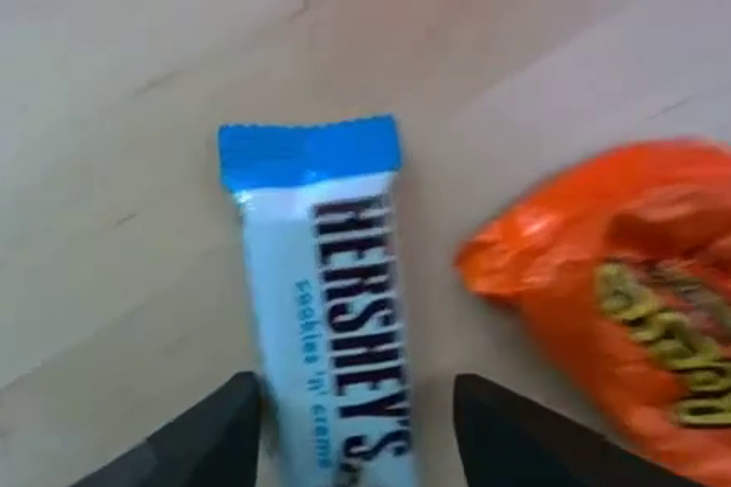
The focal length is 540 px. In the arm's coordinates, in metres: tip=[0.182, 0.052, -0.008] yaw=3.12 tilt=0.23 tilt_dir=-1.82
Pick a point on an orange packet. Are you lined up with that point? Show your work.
Orange packet: pixel (679, 322)
Going straight down, the gripper lands at: (359, 395)
Gap right in the picture ≈ 0.056 m
Gap up in the picture ≈ 0.016 m
Picture right, in the arm's axes = (cos(yaw), sin(yaw)) = (cos(3.12), sin(3.12)) = (-1.000, 0.022)
Picture up, in the arm's axes = (-sin(yaw), cos(yaw)) = (-0.022, -1.000)
Move = gap right × picture right + gap up × picture up = 0.056 × (-1.000, 0.022) + 0.016 × (-0.022, -1.000) = (-0.056, -0.015) m
Goal = tip + move = (0.182, 0.052) + (-0.056, -0.015) = (0.126, 0.037) m
Length of the move = √((-0.056)² + (-0.015)²) = 0.058 m
Lined up (within 0.02 m)? 0.058 ≥ 0.02, so no
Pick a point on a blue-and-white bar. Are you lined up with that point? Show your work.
Blue-and-white bar: pixel (332, 345)
Going straight down, the gripper lands at: (359, 395)
Gap right in the picture ≈ -0.006 m
Gap up in the picture ≈ 0.012 m
Picture right, in the arm's axes = (cos(yaw), sin(yaw)) = (cos(3.12), sin(3.12)) = (-1.000, 0.022)
Picture up, in the arm's axes = (-sin(yaw), cos(yaw)) = (-0.022, -1.000)
Move = gap right × picture right + gap up × picture up = -0.006 × (-1.000, 0.022) + 0.012 × (-0.022, -1.000) = (0.006, -0.012) m
Goal = tip + move = (0.182, 0.052) + (0.006, -0.012) = (0.188, 0.040) m
Length of the move = √(0.006² + (-0.012)²) = 0.013 m
Lined up (within 0.02 m)? 0.013 < 0.02, so yes
